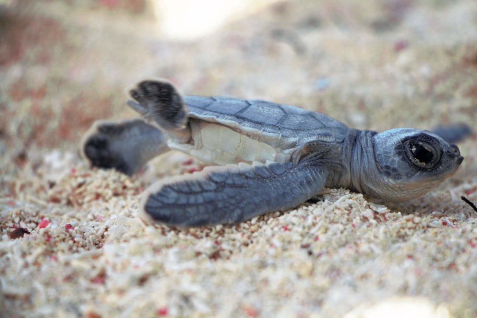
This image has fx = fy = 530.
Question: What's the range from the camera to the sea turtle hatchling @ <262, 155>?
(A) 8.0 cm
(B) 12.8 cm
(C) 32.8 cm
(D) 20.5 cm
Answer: (B)

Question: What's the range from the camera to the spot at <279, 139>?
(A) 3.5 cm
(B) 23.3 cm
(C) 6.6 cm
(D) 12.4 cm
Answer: (D)

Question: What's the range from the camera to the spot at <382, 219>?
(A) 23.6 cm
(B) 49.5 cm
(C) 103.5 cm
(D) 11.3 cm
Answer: (D)

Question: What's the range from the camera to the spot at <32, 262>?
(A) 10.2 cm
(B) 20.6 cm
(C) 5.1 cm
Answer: (A)

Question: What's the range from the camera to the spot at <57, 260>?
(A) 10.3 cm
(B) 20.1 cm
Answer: (A)

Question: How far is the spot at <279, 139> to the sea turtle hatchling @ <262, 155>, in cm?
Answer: 0.7 cm

